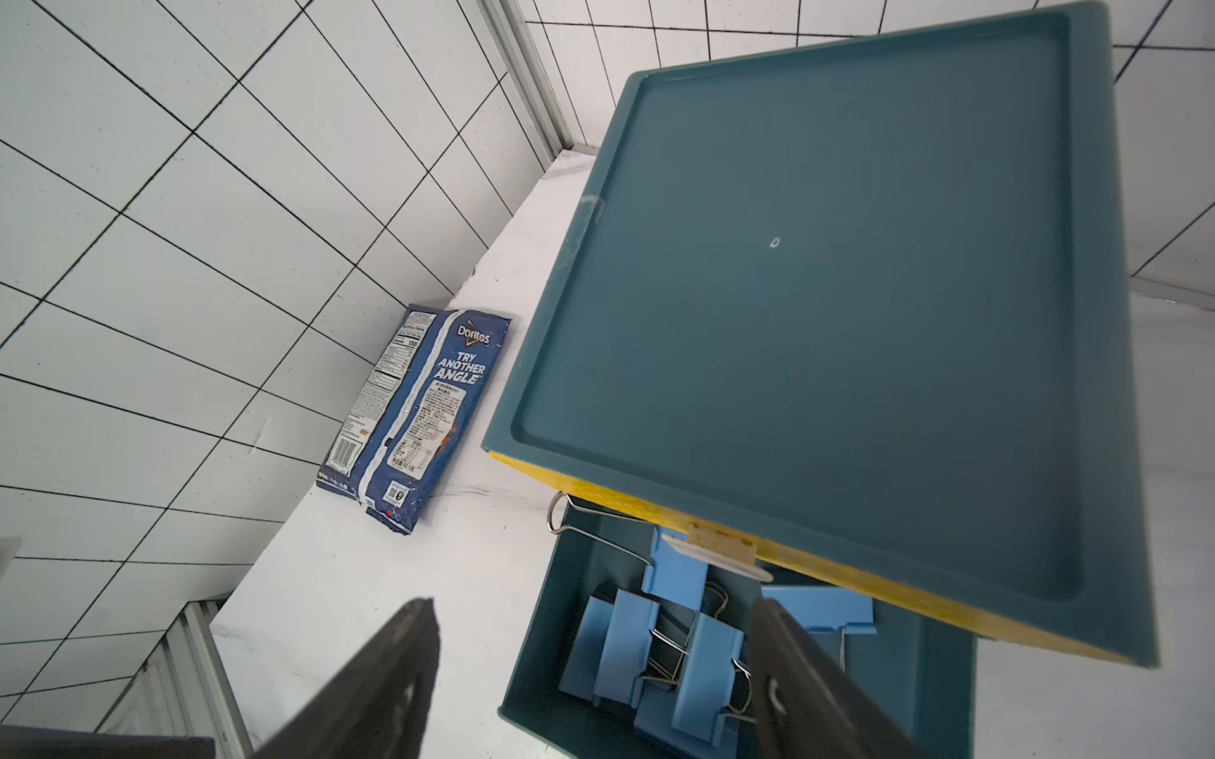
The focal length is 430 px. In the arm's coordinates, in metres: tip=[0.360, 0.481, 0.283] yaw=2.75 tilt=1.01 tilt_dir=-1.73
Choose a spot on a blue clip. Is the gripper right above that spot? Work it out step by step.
Blue clip: at (635, 612)
Where the gripper would land: (692, 630)
Offset right in the picture ≈ -0.034 m
Offset up in the picture ≈ 0.009 m
Picture right, in the arm's axes = (cos(yaw), sin(yaw)) = (cos(2.75), sin(2.75)) = (-0.924, 0.382)
Picture up, in the arm's axes = (-sin(yaw), cos(yaw)) = (-0.382, -0.924)
Move = offset right × picture right + offset up × picture up = -0.034 × (-0.924, 0.382) + 0.009 × (-0.382, -0.924) = (0.028, -0.021) m
New position = tip + move = (0.360, 0.481) + (0.028, -0.021) = (0.388, 0.460) m
Length of the move = √(0.028² + (-0.021)²) = 0.035 m
Lined up (within 0.02 m)? 0.035 ≥ 0.02, so no
